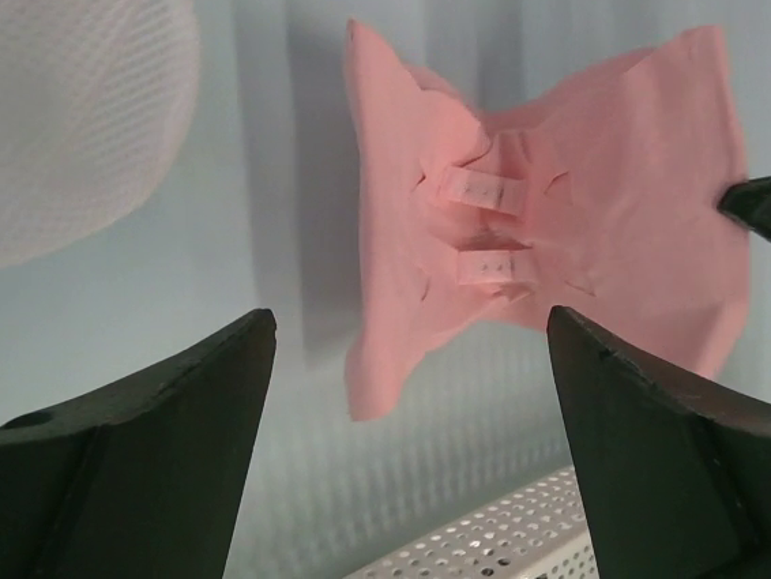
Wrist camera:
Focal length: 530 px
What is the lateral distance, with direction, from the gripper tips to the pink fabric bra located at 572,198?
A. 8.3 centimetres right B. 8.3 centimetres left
A
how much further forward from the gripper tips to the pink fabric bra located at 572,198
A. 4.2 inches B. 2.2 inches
A
